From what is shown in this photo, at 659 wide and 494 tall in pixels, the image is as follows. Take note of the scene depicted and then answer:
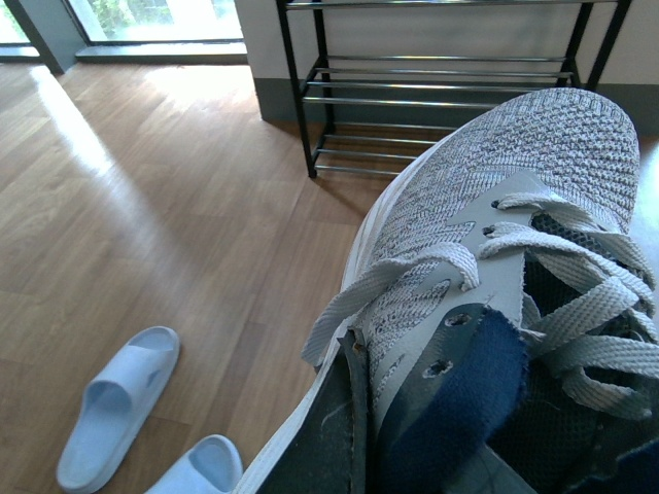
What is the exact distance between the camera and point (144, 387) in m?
0.616

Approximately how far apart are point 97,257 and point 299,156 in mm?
492

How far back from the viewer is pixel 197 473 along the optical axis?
1.751 feet

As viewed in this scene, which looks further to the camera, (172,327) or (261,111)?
(261,111)

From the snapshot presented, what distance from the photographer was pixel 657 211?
72.3 cm

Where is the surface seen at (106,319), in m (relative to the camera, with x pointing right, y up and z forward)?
(-0.398, -0.120, 0.730)

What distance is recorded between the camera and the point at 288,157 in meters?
0.988

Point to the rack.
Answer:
(443, 86)

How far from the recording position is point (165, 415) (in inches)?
23.74

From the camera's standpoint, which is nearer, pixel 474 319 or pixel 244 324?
pixel 474 319

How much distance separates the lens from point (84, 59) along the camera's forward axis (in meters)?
1.529

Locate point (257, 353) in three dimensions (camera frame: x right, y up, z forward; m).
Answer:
(-0.113, -0.160, 0.651)

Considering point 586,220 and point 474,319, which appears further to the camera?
point 586,220

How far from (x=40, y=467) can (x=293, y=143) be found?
2.623ft

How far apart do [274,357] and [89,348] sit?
328 mm

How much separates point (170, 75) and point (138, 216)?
2.366 feet

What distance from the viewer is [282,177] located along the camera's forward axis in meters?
0.939

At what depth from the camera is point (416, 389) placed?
6.6 centimetres
